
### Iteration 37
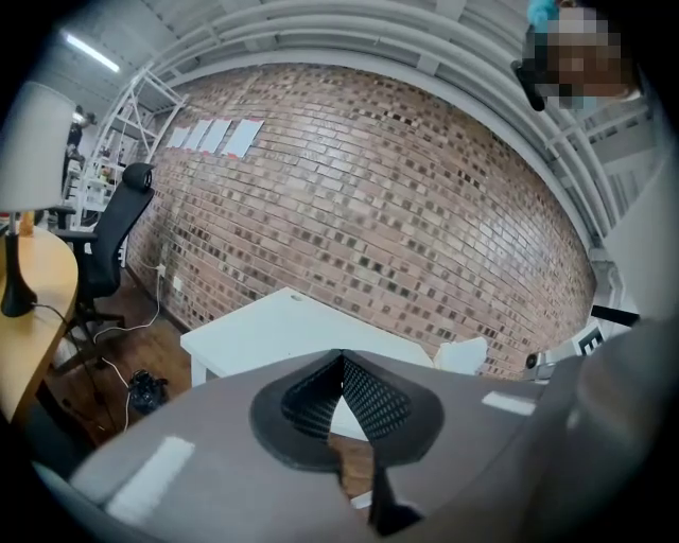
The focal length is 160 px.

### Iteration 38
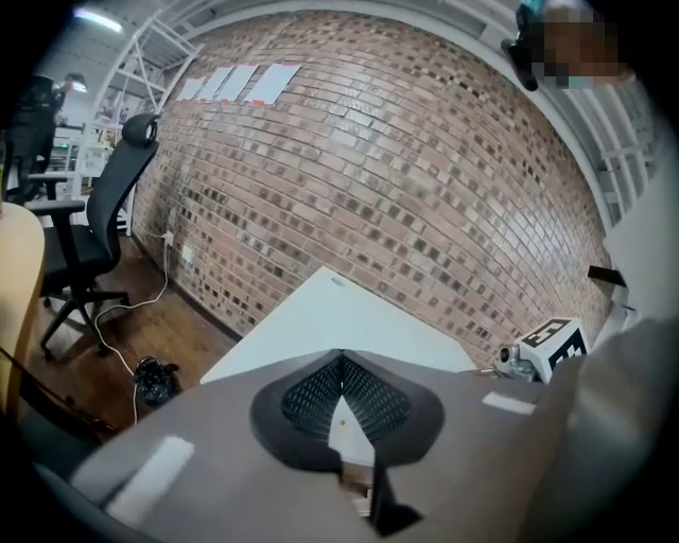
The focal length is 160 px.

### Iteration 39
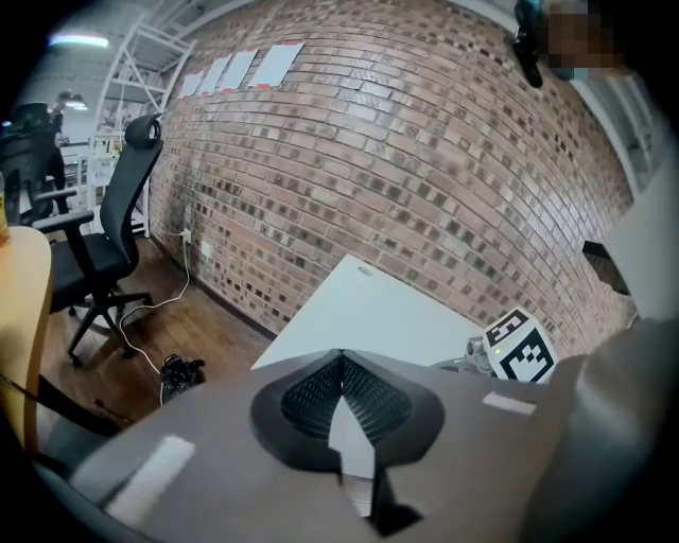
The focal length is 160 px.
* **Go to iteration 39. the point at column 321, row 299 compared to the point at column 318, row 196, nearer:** The point at column 321, row 299.
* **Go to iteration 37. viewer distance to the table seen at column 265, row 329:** 410mm.
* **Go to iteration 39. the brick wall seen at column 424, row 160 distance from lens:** 467mm.
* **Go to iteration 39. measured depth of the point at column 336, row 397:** 92mm.
